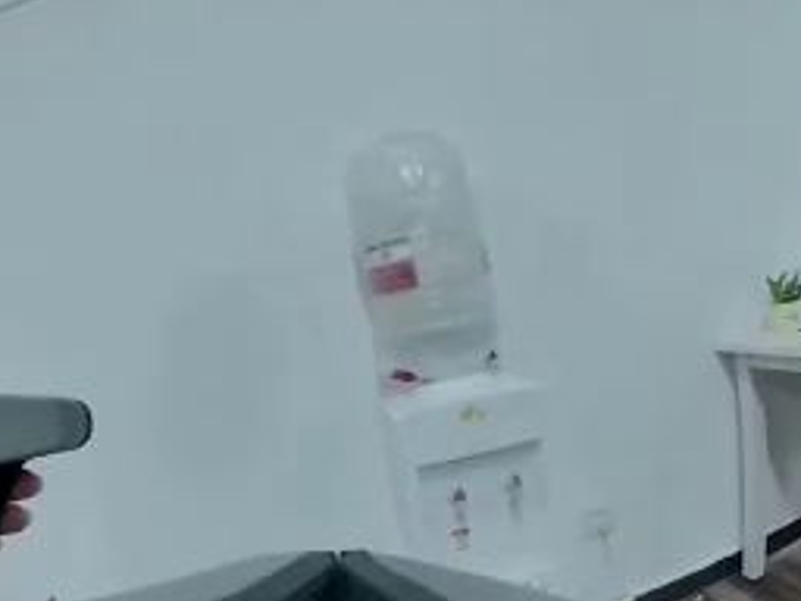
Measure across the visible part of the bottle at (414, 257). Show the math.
Real span ≈ 26.0 cm
Edge pixels: (357, 269), (483, 244)
Apparent span = sqrt((483 - 357)^2 + (269 - 244)^2) = 128 px
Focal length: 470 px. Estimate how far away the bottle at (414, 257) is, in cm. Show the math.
Depth = focal length * real span / apparent span = 470 * 26.0 / 128 = 95.5 cm
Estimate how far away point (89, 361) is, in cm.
109.2
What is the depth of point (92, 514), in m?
1.078
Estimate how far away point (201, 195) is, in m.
1.121
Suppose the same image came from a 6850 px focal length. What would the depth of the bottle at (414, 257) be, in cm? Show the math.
Depth = focal length * real span / apparent span = 6850 * 26.0 / 128 = 1391.4 cm
